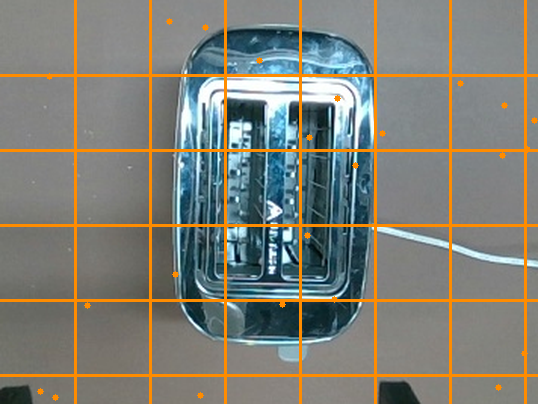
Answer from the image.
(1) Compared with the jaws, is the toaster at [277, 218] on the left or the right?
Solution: With respect to the fingers, the toaster at [277, 218] is located on the right.
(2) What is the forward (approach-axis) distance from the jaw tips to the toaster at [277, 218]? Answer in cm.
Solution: The along-axis distance from the fingertips to the toaster at [277, 218] works out to 29.3 centimeters.
